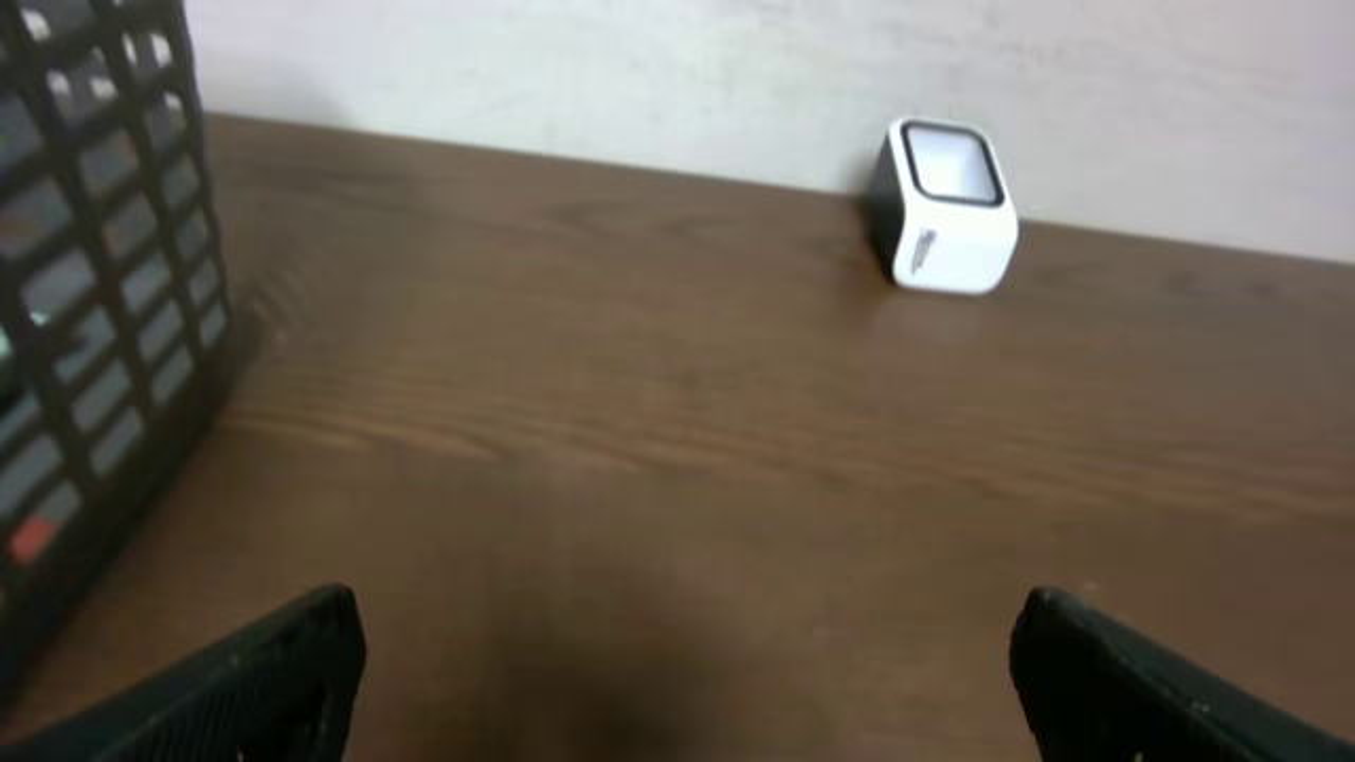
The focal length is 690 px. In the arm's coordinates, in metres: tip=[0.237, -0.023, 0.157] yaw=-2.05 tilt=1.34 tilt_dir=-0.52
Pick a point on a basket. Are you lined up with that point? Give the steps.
Basket: pixel (115, 307)
Where the gripper would land if lowered straight down: below the picture
Error right in the picture ≈ -0.174 m
Error up in the picture ≈ 0.131 m
Picture right, in the arm's axes = (cos(yaw), sin(yaw)) = (cos(-2.05), sin(-2.05)) = (-0.461, -0.887)
Picture up, in the arm's axes = (-sin(yaw), cos(yaw)) = (0.887, -0.461)
Move = error right × picture right + error up × picture up = -0.174 × (-0.461, -0.887) + 0.131 × (0.887, -0.461) = (0.196, 0.094) m
New position = tip + move = (0.237, -0.023) + (0.196, 0.094) = (0.433, 0.071) m
Length of the move = √(0.196² + 0.094²) = 0.217 m
Lined up (within 0.02 m)? 0.217 ≥ 0.02, so no
